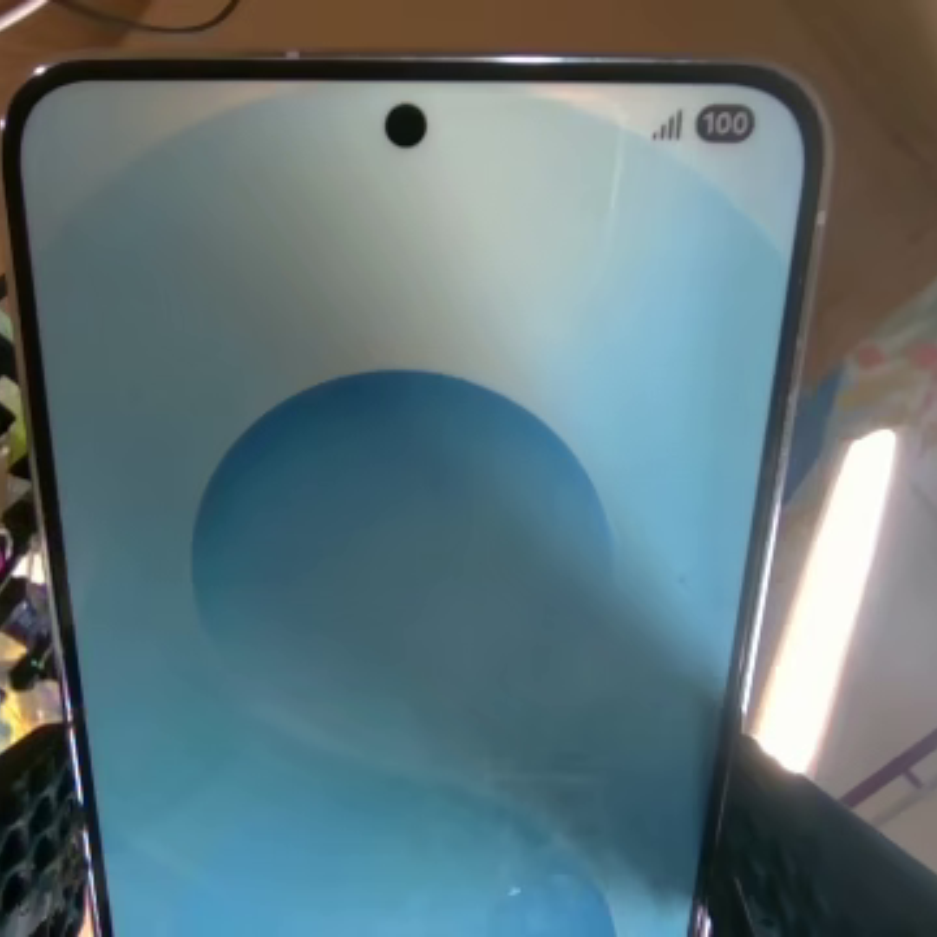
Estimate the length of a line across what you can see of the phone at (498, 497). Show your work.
Physical size ≈ 7.1 cm
Endpoints: (37, 497), (774, 497)
Size in the image = 774 - 37 = 737 px
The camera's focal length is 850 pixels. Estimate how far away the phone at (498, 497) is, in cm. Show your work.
Depth = focal length * physical size / size in the image = 850 * 7.1 / 737 = 8.2 cm
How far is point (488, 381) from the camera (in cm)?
7.8
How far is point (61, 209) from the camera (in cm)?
7.4
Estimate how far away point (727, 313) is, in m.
0.075
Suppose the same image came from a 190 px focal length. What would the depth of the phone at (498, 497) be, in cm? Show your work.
Depth = focal length * physical size / size in the image = 190 * 7.1 / 737 = 1.8 cm
